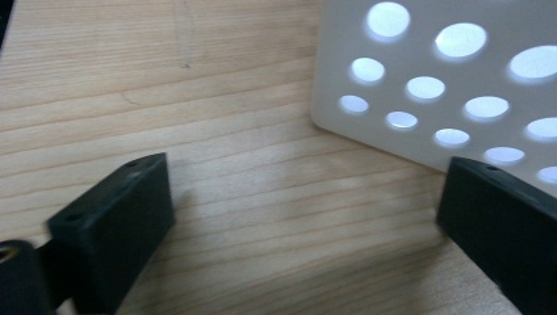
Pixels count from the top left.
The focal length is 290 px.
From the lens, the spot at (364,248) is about 9.3 centimetres away.
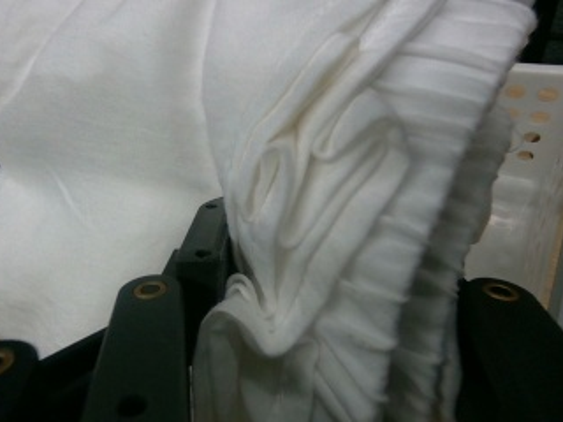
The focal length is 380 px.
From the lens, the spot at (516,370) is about 5.3 centimetres away.
